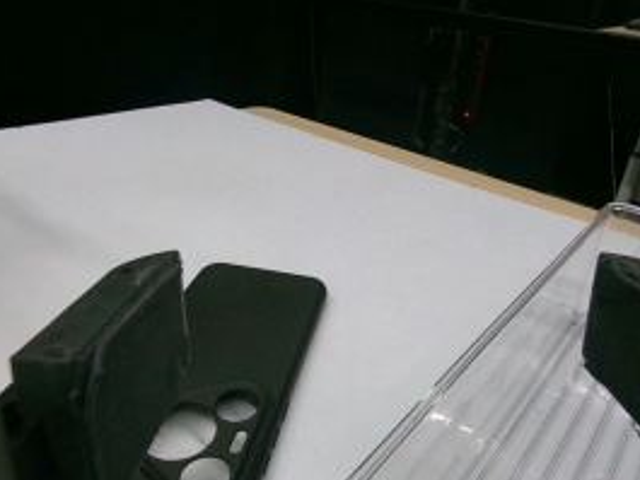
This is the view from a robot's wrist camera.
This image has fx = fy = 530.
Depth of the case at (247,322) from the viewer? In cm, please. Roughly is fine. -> About 28 cm.
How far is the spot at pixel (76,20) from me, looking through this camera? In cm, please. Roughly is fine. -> About 114 cm.
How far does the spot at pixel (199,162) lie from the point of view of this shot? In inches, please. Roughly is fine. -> About 20 in.
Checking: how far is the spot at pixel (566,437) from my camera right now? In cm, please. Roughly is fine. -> About 23 cm.
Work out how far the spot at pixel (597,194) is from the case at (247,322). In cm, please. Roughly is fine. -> About 184 cm.
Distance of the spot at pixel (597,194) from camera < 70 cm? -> No.
